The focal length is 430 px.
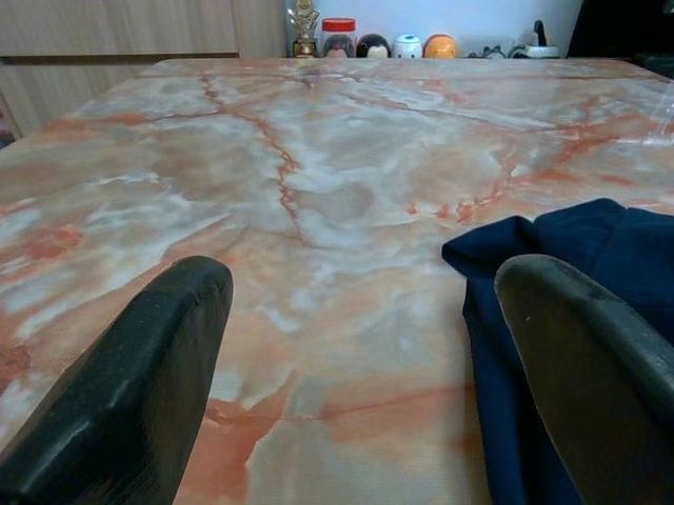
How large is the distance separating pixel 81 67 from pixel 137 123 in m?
0.543

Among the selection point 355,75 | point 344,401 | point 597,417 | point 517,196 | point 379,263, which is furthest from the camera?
point 355,75

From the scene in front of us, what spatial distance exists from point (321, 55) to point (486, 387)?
1.222m

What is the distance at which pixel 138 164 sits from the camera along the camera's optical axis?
0.409 m

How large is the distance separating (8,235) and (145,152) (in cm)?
16.2

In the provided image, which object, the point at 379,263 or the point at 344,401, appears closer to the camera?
the point at 344,401

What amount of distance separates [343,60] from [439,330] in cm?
69.8

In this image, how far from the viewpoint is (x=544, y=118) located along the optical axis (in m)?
0.511

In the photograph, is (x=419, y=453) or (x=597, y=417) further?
(x=419, y=453)

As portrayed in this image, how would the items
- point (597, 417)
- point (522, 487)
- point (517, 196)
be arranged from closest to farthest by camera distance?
point (597, 417)
point (522, 487)
point (517, 196)

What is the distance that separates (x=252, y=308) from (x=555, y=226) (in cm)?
17.9

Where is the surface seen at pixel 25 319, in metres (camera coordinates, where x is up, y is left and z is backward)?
(-0.038, 0.177, -0.237)

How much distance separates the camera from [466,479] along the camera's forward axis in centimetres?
16.5

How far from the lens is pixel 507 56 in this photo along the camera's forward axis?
1.342 metres

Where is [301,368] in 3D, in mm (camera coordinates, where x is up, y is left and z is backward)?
(-58, 20, -210)

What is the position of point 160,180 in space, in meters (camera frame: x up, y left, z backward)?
(0.063, 0.161, -0.378)

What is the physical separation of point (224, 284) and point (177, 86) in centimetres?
64.8

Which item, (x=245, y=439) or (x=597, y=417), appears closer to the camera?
(x=597, y=417)

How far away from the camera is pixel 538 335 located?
87 mm

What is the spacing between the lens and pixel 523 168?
391 millimetres

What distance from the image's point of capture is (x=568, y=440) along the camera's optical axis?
7.6cm

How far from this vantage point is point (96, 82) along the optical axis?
910 millimetres

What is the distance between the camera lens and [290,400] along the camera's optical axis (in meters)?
0.196
